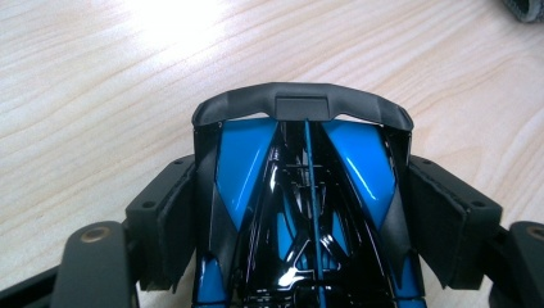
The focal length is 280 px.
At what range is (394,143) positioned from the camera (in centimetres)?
8.0

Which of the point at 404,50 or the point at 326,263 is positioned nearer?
the point at 326,263

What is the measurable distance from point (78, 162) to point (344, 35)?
5.68 inches

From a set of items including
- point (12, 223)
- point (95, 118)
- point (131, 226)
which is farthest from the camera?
point (95, 118)

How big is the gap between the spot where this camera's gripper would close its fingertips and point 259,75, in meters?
0.055

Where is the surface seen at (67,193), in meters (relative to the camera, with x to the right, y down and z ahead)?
(-0.078, 0.015, 0.105)

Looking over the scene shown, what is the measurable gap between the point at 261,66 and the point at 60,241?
0.111 metres

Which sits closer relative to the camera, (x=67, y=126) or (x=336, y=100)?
(x=336, y=100)

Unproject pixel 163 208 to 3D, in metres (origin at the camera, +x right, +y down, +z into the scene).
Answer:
(-0.026, 0.013, 0.066)

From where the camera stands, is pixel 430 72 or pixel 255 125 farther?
pixel 430 72

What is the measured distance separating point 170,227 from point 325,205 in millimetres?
40

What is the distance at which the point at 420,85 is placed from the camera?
0.143 m

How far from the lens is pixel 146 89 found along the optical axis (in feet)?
0.423

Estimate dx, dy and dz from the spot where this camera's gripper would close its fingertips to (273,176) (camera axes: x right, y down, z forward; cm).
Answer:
(-0.9, -0.1, -3.7)

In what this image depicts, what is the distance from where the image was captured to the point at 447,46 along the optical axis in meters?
0.158

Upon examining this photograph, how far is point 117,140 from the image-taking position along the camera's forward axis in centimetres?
11.6

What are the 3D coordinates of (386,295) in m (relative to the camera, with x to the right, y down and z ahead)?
(0.028, 0.035, 0.069)

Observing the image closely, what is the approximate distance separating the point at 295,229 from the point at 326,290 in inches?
0.66

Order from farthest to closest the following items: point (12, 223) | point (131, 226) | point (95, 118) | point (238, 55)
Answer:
point (238, 55)
point (95, 118)
point (12, 223)
point (131, 226)

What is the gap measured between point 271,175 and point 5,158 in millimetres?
110

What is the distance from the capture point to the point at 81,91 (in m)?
0.126

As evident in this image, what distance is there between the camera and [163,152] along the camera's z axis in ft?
0.380

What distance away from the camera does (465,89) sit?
0.144m

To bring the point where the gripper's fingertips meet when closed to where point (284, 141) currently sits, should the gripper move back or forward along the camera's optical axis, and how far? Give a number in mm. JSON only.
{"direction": "back", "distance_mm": 35}

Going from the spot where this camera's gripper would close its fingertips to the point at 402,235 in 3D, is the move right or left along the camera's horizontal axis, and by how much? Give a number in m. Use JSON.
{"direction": "right", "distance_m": 0.024}

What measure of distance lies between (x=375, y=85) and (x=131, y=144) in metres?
0.118

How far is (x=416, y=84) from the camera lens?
0.470 feet
